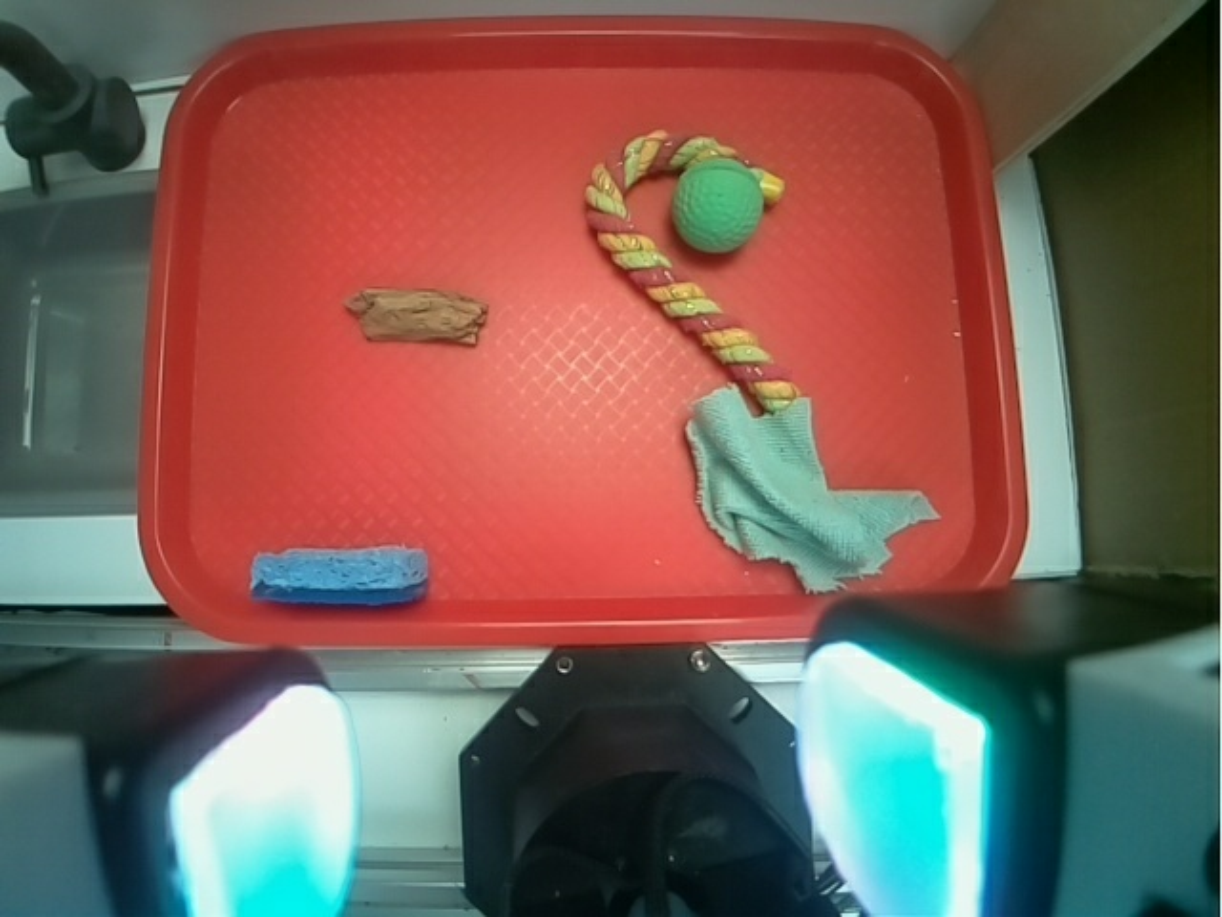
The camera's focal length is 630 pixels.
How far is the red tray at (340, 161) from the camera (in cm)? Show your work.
Actual size ≈ 40.5 cm
Opposite edges: (148, 338), (1009, 323)
Size in the image = √((1009 − 148)² + (338 − 323)²) = 861 px
Distance = focal length × actual size ÷ size in the image = 630 × 40.5 ÷ 861 = 29.6 cm
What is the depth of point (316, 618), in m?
0.275
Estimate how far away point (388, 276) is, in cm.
29.9
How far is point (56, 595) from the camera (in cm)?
28.8
